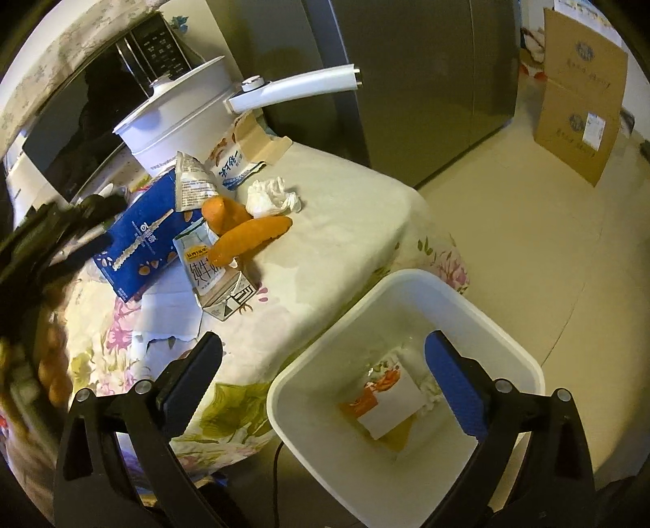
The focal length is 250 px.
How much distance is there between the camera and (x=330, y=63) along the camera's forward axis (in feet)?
1.021

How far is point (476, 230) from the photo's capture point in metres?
0.536

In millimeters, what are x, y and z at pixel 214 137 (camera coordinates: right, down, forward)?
(-174, -202, 330)

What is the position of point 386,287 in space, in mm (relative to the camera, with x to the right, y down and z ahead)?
(65, 23, 254)

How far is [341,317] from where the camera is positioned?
246mm

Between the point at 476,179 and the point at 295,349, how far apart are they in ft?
2.296

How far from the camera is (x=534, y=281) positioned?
0.431 metres

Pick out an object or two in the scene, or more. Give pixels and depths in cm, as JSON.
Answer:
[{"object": "white bin", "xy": [406, 284], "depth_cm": 25.7}, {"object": "crumpled tissue", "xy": [272, 197], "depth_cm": 25.7}, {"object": "flattened milk carton", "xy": [211, 276], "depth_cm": 21.4}, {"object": "blue box", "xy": [138, 240], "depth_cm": 24.8}, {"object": "foil wrapper", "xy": [191, 183], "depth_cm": 25.3}]

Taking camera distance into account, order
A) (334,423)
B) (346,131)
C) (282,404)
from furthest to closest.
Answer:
(346,131) → (334,423) → (282,404)

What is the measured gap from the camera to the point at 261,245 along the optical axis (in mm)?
260

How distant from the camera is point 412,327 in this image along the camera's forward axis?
36.2 centimetres

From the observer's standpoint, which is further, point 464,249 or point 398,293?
point 464,249

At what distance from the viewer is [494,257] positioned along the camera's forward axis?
0.491m

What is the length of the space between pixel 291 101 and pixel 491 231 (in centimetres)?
58.8

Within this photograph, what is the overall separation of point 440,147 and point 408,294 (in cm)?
48.5

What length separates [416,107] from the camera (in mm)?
412

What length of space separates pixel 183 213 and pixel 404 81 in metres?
0.428

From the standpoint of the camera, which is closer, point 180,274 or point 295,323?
point 295,323
